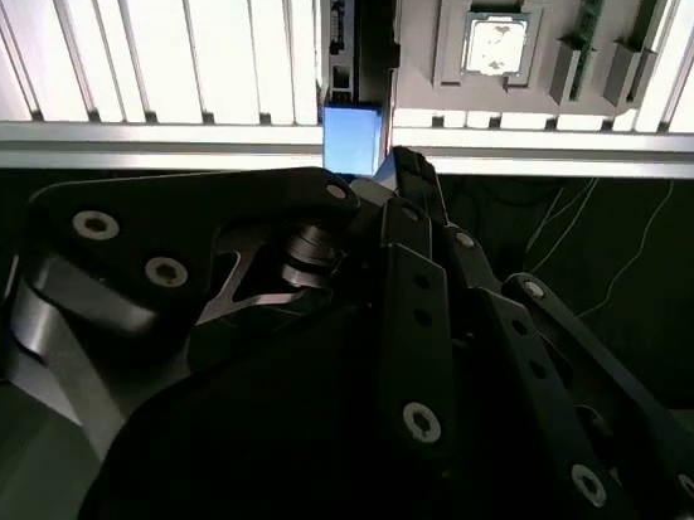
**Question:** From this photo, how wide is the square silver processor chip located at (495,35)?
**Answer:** 0.036 metres.

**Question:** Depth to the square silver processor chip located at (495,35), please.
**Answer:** 0.294 metres.

